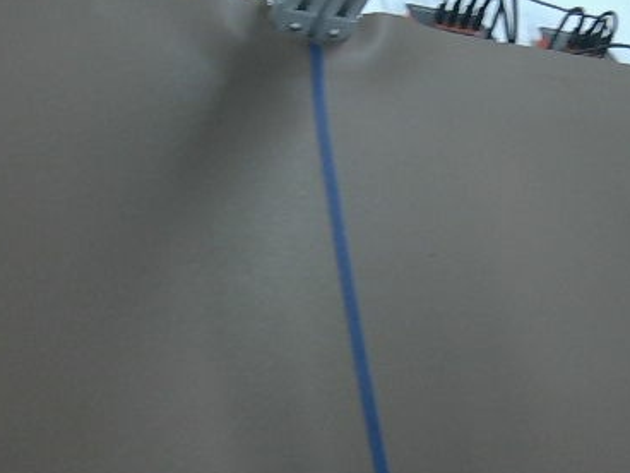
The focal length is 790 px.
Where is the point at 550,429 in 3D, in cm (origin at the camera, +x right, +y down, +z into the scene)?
(17.1, 14.0, 56.2)

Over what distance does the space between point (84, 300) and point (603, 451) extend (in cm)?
38.0

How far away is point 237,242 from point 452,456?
203 mm

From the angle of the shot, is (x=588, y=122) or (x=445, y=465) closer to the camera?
(x=445, y=465)

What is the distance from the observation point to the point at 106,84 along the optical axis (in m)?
0.547

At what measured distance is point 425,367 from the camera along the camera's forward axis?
0.545 m

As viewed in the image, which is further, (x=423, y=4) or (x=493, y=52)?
(x=423, y=4)

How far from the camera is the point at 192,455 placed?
1.521 ft

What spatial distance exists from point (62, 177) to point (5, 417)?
150mm

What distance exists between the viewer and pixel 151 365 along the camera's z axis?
477 mm

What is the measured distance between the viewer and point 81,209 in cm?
50.3

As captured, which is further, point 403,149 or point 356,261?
point 403,149

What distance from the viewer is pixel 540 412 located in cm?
56.5

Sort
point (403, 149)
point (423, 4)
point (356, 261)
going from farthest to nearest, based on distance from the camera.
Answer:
point (423, 4) > point (403, 149) > point (356, 261)

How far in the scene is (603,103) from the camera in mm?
740

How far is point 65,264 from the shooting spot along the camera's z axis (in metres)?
0.485

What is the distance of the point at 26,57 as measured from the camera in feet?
1.750

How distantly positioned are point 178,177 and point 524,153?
11.89 inches

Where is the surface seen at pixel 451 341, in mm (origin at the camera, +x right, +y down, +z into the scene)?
(97, 75, 561)

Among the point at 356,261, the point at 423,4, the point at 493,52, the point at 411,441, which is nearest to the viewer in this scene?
the point at 411,441

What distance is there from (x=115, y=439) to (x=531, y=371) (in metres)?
0.299

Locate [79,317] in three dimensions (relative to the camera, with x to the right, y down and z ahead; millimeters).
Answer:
(-135, 47, 474)

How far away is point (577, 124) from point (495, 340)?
250mm
